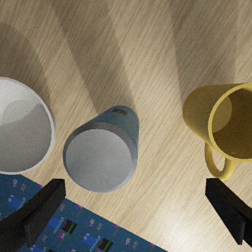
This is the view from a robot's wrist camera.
range to the mug at <237, 122> from gripper tips: 17.1 cm.
Up/down to aim the jaws at the bowl at <10, 126> (camera frame): Up.
the bowl at <10, 126> lateral side relative to the gripper: Left.
fingertip distance (the can at <103, 150>): 3.2 cm.
the bowl at <10, 126> offset from the fingertips along pointing direction: 14.0 cm.
